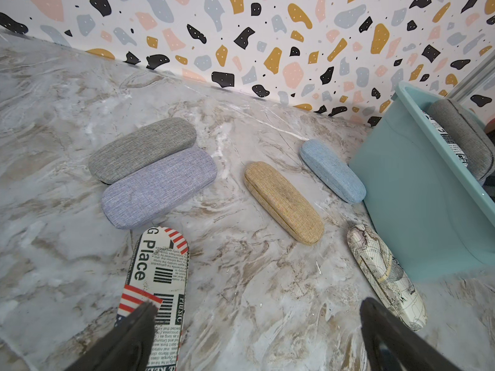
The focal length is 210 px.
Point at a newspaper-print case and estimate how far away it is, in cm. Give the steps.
Pixel: (156, 282)
Opposite edges: (122, 294), (184, 302)
Size in the image = sqrt((184 - 122)^2 + (302 - 294)^2) = 63 px
Real size ≈ 6.0 cm
Distance from the camera = focal length * real size / size in the image = 210 * 6.0 / 63 = 20.0 cm
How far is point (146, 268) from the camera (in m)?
0.22
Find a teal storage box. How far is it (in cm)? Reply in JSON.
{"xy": [429, 198], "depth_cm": 30.8}
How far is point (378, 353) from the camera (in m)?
0.08
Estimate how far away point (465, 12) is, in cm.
46.5
